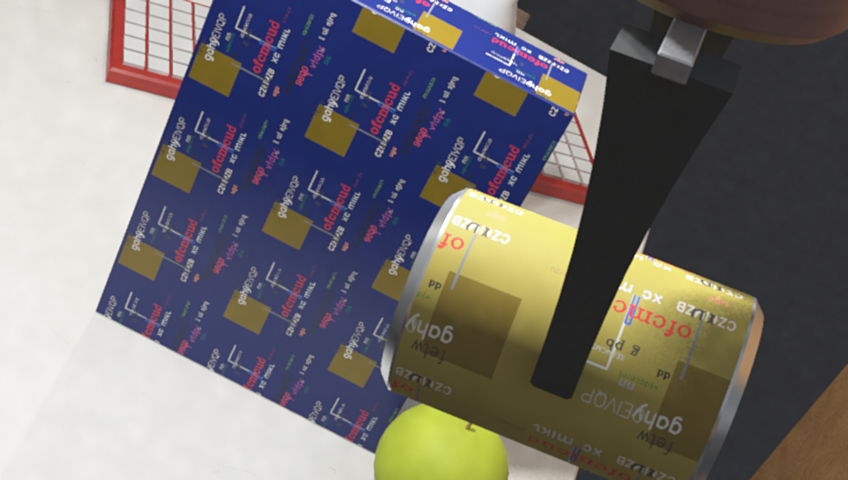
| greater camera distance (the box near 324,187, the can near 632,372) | box |
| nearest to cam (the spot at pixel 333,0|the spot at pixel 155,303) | spot at pixel 333,0 |
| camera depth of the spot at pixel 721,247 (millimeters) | 2796 |
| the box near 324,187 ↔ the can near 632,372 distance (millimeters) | 368 |
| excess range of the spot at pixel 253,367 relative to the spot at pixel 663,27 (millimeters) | 403 |
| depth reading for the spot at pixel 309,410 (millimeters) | 857 |
